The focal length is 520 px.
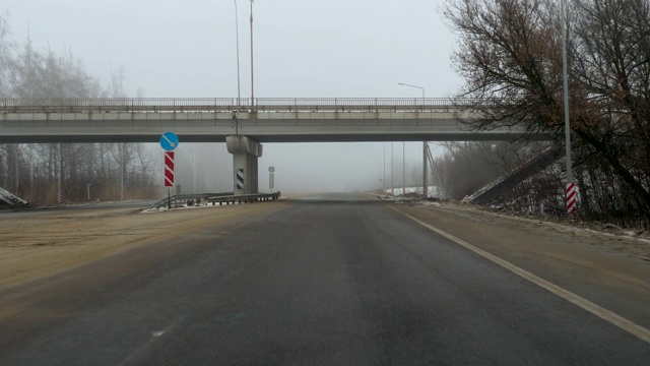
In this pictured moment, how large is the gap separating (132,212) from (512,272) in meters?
19.9

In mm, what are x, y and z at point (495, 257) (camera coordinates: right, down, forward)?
(3086, 1354, 9508)

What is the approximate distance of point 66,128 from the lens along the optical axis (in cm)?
3825

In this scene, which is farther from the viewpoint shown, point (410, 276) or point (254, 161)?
point (254, 161)

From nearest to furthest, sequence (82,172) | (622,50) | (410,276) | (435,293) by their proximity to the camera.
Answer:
(435,293) < (410,276) < (622,50) < (82,172)

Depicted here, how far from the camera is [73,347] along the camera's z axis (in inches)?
174

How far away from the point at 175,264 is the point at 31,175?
50.3 meters

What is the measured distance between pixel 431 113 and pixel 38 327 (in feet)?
119

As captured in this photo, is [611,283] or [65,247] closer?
[611,283]

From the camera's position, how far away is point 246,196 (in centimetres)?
3819

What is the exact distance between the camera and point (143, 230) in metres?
14.4

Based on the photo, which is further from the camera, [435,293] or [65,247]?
[65,247]

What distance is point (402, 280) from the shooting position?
289 inches

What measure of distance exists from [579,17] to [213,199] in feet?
72.8

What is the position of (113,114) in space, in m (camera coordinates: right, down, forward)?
(-15.63, -5.06, 38.69)

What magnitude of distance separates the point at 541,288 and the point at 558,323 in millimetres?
1721

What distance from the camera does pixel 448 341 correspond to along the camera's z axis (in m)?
4.58

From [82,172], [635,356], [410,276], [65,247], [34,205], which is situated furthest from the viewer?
[82,172]

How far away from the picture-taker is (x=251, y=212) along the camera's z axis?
75.2ft

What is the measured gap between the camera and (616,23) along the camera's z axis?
21812 mm

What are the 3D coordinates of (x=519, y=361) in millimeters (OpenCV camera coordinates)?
(1516, 1390, 4086)

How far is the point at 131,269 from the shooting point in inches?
317

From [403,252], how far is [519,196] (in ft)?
77.8
